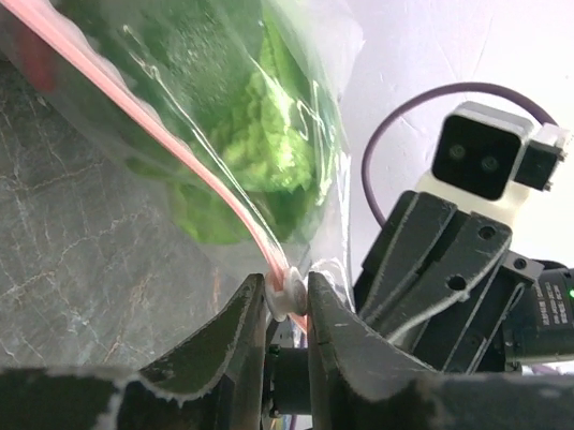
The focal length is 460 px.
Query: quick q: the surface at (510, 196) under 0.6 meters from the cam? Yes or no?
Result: yes
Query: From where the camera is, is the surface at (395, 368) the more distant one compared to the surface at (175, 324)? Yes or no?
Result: no
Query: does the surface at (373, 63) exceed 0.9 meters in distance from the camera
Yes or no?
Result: no
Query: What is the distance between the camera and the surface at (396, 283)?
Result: 0.201 meters
